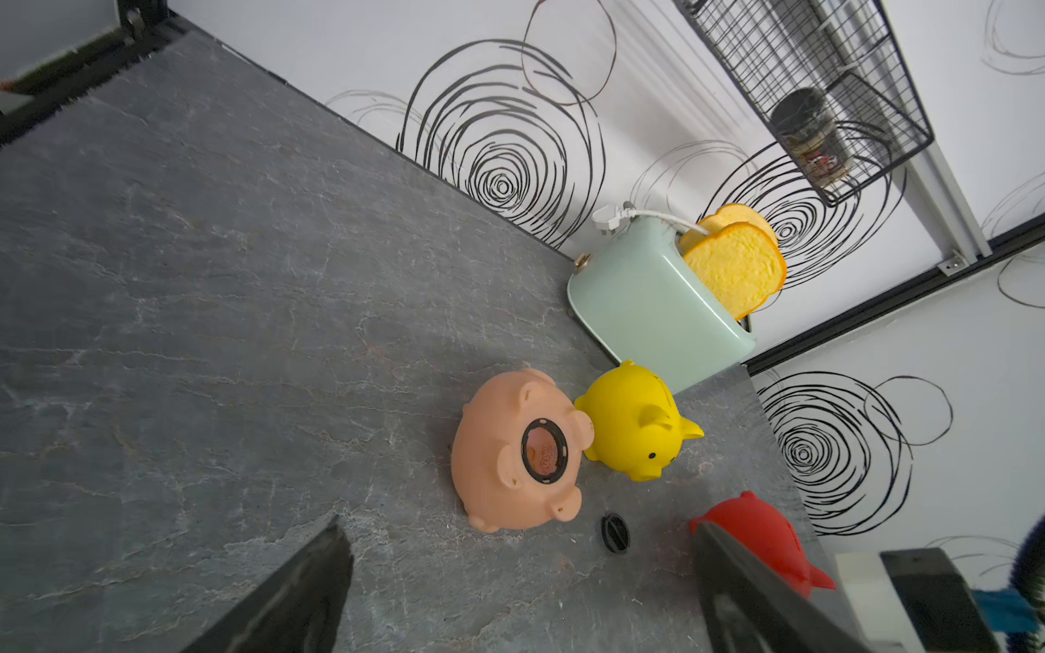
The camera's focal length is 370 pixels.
1. Tell me the width of the pale pink piggy bank at (524,433) in the real world.
(a) 0.172 m (b) 0.074 m (c) 0.112 m
c
2. what is distance between the yellow piggy bank at (629,406) and the pale pink piggy bank at (524,433)
(a) 0.267 m (b) 0.164 m
b
3. what depth is the pale pink piggy bank at (524,433) at
(a) 0.267 m (b) 0.154 m
a
